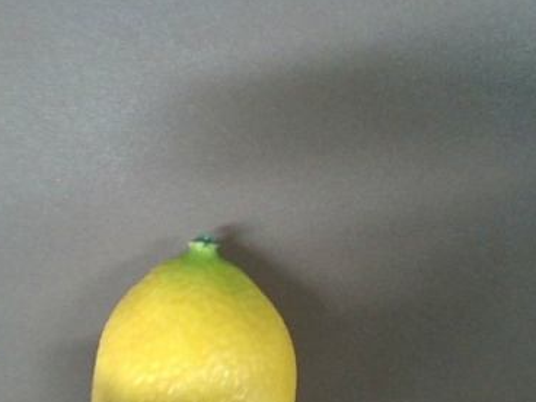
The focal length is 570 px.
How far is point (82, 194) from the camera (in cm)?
19.5
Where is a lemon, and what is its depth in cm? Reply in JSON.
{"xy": [192, 396], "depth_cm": 14.9}
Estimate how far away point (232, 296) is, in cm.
16.1
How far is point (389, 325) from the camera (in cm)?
19.4
